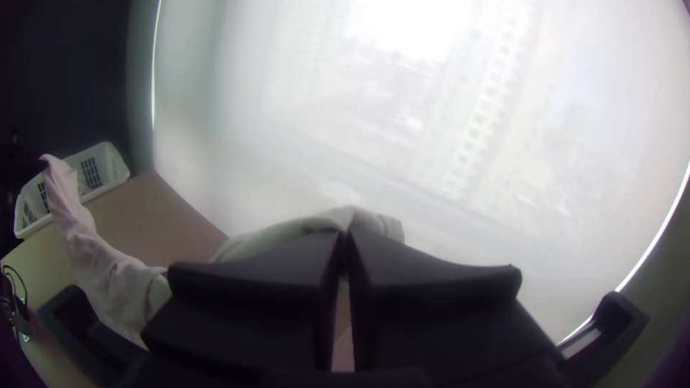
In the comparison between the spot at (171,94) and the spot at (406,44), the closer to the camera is the spot at (406,44).
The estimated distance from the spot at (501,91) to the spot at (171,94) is 106.2 centimetres.
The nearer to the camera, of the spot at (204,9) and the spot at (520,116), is the spot at (520,116).
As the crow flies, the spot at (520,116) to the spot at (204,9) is 93.3 centimetres.
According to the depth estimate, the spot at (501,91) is 39.1 centimetres from the camera.
